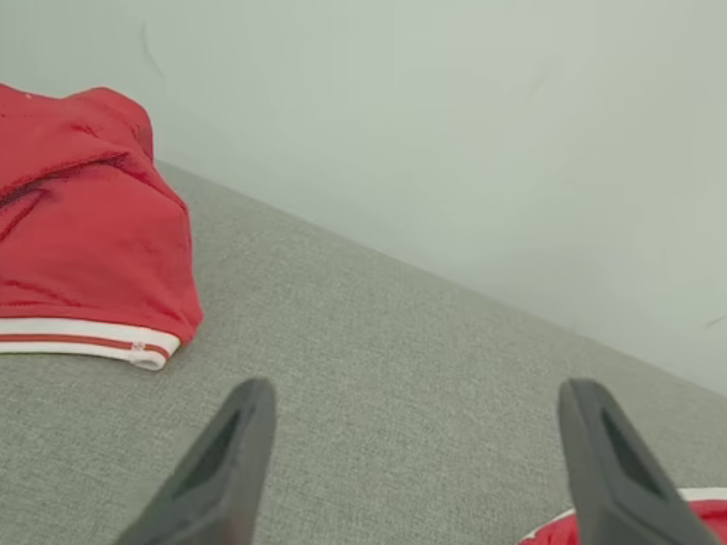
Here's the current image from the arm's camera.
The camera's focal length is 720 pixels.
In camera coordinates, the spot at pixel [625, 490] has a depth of 77 mm.
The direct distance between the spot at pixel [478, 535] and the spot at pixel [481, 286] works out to 408 mm.
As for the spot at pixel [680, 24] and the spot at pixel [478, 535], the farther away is the spot at pixel [680, 24].
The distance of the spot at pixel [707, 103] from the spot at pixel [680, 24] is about 68 mm.
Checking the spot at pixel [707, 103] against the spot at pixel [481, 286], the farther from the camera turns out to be the spot at pixel [481, 286].
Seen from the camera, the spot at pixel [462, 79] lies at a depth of 606 mm.
